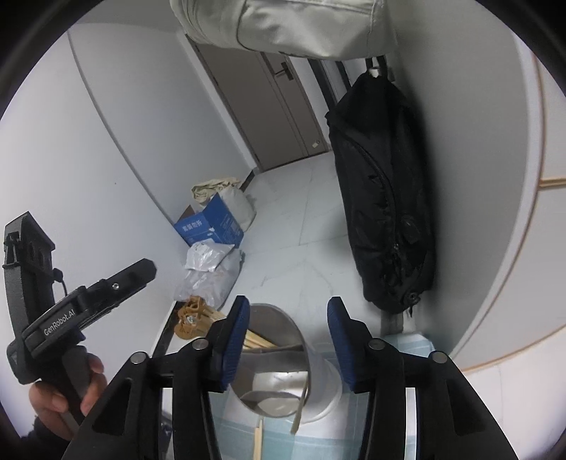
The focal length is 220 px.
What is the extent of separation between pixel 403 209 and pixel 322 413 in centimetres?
30.2

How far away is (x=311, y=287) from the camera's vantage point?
98.0cm

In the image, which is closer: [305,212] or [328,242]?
[328,242]

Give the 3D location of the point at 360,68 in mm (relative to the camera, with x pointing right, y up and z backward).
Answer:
(235, 587, -517)

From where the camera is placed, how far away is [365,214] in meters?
0.272

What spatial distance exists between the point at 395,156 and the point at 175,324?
52.94 inches

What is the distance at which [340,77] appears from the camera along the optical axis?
154.6 centimetres

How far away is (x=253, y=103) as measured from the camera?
192.1 centimetres

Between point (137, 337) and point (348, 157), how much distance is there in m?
1.242

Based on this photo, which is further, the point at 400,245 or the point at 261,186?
the point at 261,186

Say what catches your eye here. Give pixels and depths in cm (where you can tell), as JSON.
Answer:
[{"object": "blurred chopstick", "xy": [301, 407]}, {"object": "holder", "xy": [283, 372], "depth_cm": 23.5}]

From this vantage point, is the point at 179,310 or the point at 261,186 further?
the point at 261,186

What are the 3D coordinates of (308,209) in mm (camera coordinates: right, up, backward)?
(127, 242, -1465)

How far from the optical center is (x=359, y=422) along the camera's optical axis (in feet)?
0.706

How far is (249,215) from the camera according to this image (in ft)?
5.305

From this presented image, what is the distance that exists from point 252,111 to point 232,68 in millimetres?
562

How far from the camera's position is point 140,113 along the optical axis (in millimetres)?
1048

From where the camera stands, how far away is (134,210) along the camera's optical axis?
1.019 metres
